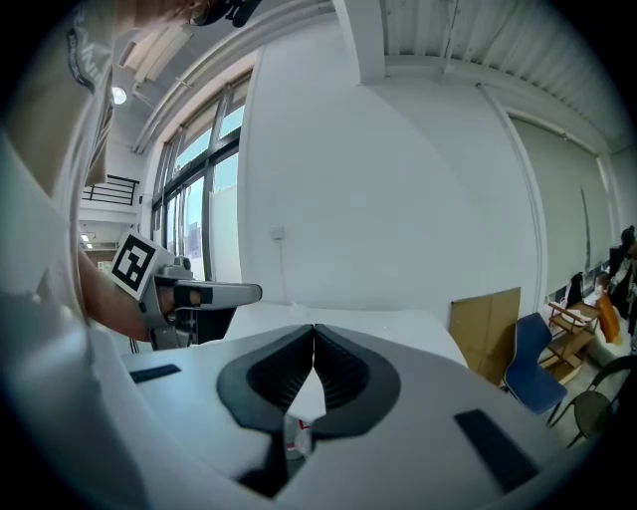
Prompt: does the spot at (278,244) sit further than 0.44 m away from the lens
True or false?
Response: True.

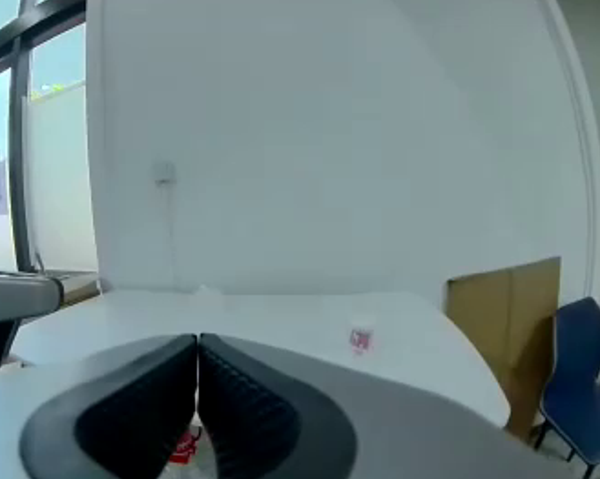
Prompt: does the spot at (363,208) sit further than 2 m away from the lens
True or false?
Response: False.

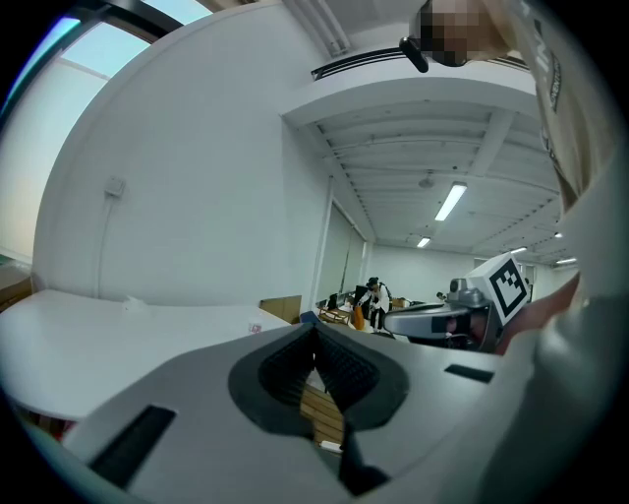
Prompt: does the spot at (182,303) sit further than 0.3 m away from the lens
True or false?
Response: True.

